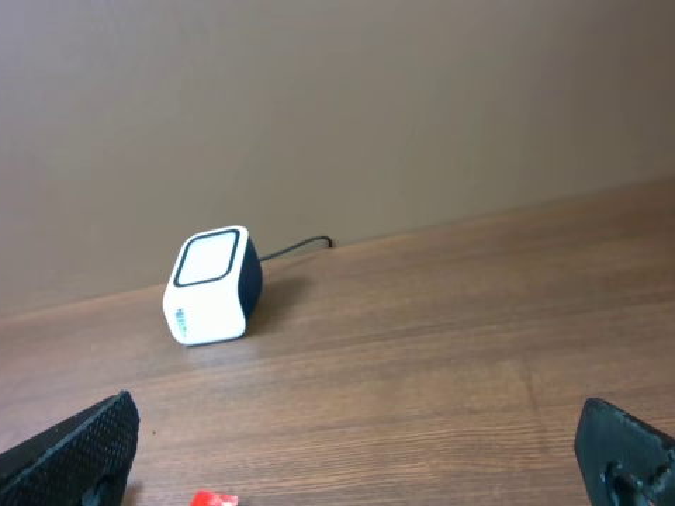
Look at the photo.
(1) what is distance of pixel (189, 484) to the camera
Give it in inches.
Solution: Roughly 13.3in
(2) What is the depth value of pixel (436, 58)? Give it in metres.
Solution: Roughly 0.524m
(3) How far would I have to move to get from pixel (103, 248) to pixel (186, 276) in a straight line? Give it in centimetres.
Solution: Roughly 25.0cm
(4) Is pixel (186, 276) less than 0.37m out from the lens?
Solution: No
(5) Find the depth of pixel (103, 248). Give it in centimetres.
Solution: Roughly 69.5cm
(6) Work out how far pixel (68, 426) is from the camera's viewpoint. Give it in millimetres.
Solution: Roughly 77mm
